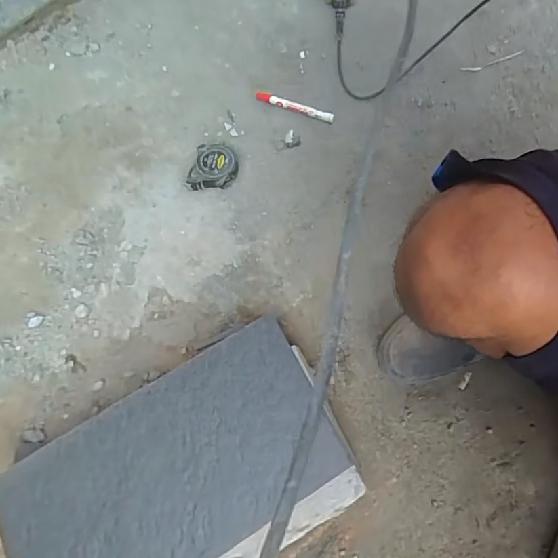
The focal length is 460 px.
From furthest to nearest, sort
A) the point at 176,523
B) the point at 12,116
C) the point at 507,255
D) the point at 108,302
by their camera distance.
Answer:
the point at 12,116, the point at 108,302, the point at 176,523, the point at 507,255

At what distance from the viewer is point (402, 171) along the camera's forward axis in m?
0.763

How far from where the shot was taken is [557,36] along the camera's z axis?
75.8 centimetres

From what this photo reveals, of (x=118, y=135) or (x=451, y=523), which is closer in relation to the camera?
(x=451, y=523)

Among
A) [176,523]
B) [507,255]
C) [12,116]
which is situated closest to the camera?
[507,255]

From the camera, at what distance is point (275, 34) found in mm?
825

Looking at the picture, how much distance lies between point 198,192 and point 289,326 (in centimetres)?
26.6

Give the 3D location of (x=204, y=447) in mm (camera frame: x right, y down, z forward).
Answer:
(-88, 206, 629)

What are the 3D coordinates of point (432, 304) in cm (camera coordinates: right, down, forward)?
(9.8, 1.6, 28.5)

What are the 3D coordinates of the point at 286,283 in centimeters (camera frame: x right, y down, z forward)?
(1.5, 0.4, 74.4)

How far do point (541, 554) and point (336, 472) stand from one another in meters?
0.296

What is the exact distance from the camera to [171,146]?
81.0 cm

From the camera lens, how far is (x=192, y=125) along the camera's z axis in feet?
2.688

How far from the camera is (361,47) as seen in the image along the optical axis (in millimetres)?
800

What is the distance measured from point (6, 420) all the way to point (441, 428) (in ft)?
2.046

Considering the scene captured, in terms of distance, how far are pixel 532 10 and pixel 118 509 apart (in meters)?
1.043

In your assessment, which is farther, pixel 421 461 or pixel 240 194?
pixel 240 194

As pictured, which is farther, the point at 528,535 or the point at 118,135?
the point at 118,135

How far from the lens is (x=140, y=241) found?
2.539ft

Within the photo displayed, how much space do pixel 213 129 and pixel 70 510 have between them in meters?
0.585

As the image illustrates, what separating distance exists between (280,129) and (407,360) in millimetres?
449

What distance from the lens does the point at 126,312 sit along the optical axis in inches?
29.56

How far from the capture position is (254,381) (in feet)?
2.084
